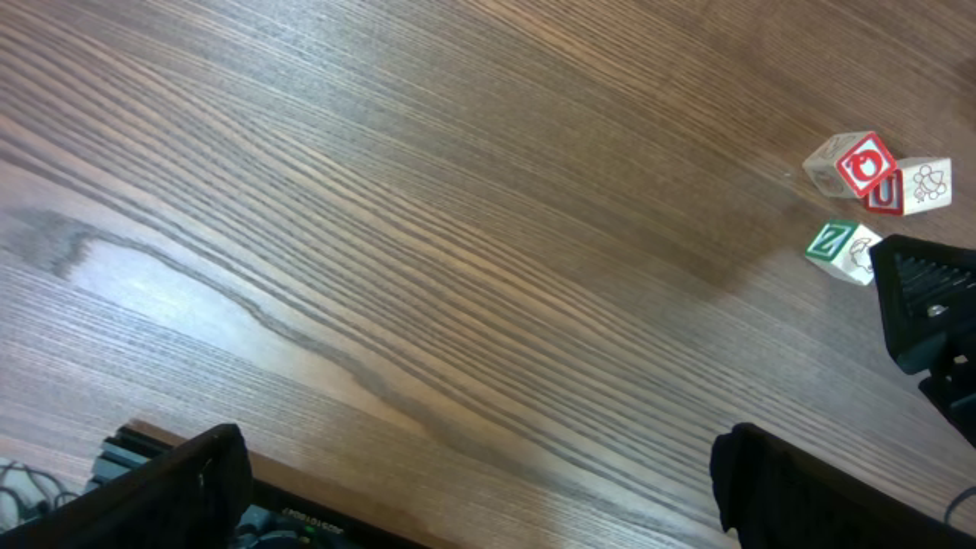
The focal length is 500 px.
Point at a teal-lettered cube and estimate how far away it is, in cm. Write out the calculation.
Location: (845, 238)
Endpoints: (835, 277), (853, 222)
Apparent span = sqrt((853 - 835)^2 + (277 - 222)^2) = 58 px
Physical span: about 3.6 cm
Depth = focal length * physical span / apparent span = 500 * 3.6 / 58 = 31.0 cm
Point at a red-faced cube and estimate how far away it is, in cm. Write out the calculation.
Location: (848, 166)
Endpoints: (829, 139), (870, 190)
Apparent span = sqrt((870 - 829)^2 + (190 - 139)^2) = 65 px
Physical span: about 4.1 cm
Depth = focal length * physical span / apparent span = 500 * 4.1 / 65 = 31.5 cm
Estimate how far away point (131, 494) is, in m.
0.067
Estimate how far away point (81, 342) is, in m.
0.332
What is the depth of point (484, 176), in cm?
31.9
